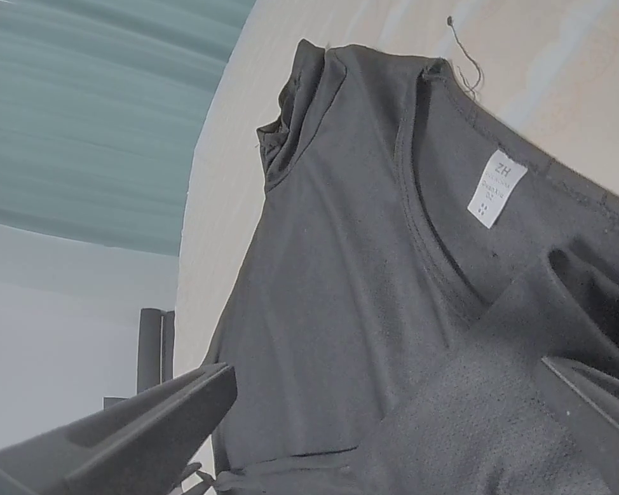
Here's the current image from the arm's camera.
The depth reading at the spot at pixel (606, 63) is 8.4 cm.
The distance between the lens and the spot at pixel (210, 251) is 73.9 cm.
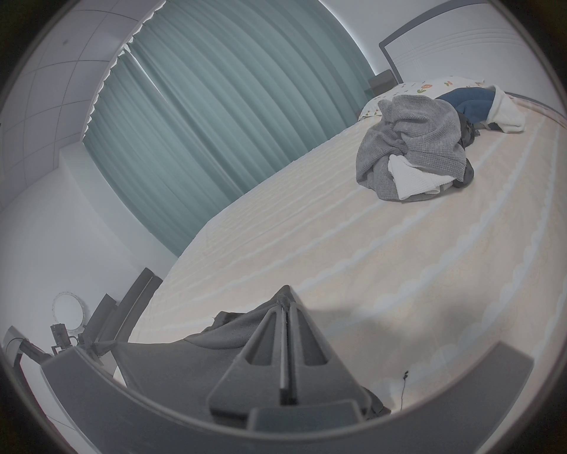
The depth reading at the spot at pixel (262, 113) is 114.4 cm.
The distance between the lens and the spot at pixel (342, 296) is 17.1 cm.
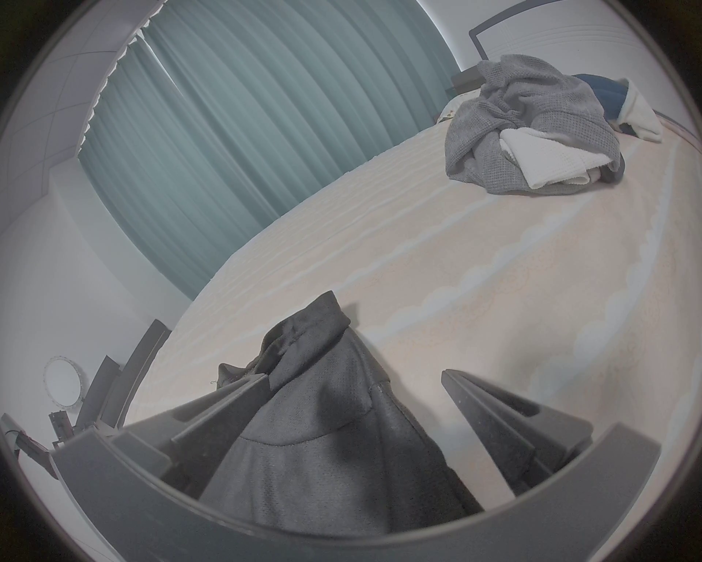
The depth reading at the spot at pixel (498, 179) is 14.8 cm.
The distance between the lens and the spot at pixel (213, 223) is 137.3 cm.
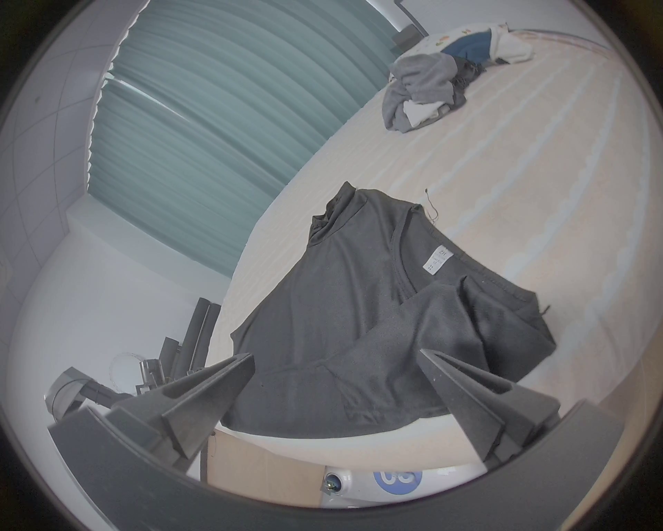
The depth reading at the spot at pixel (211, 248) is 205.7 cm.
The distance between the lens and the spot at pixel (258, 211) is 178.3 cm.
